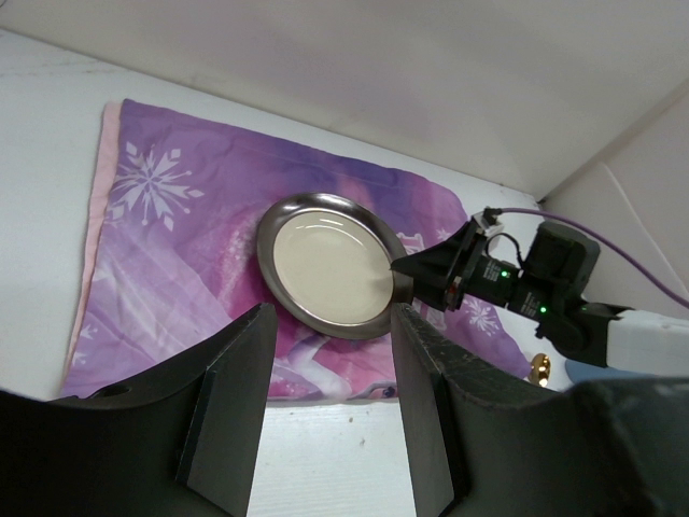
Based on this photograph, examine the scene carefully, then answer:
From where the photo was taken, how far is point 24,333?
0.368 meters

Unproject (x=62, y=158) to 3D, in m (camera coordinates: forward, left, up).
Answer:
(0.471, 0.322, 0.120)

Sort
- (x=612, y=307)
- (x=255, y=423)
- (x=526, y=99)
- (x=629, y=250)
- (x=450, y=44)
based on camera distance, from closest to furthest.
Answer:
(x=255, y=423) < (x=612, y=307) < (x=450, y=44) < (x=526, y=99) < (x=629, y=250)

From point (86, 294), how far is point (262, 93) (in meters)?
0.408

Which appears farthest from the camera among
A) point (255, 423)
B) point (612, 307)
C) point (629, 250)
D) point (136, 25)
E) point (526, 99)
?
point (629, 250)

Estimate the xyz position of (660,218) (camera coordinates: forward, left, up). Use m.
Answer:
(0.789, -0.593, 0.088)

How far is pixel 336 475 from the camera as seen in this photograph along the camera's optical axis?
1.415 ft

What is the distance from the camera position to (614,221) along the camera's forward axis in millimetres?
866

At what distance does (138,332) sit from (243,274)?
0.132 meters

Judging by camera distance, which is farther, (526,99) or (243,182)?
(526,99)

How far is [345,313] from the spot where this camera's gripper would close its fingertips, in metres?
0.382

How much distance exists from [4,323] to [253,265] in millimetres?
241

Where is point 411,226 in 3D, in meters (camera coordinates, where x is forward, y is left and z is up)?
(0.694, -0.106, 0.062)

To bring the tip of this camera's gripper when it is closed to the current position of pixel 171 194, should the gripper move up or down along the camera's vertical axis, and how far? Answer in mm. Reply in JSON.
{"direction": "up", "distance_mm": 101}

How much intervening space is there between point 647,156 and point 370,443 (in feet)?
2.573

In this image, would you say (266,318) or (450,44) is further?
(450,44)

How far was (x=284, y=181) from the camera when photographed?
60.5 centimetres

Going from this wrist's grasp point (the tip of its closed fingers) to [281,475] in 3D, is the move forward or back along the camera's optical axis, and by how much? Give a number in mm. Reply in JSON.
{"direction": "forward", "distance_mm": 257}

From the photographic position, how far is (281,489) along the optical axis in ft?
1.313

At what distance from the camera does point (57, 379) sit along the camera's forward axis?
0.362 meters

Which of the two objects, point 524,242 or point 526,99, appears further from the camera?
point 524,242

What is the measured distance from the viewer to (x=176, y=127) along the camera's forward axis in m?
0.559

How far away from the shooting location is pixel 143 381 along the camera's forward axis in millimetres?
79

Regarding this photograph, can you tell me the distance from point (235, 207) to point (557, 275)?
1.277 ft

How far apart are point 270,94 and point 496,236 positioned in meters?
0.411

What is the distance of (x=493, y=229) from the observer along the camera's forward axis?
56.1 centimetres

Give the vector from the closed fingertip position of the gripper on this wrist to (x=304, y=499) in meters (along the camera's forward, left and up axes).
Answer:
(0.256, 0.036, -0.211)
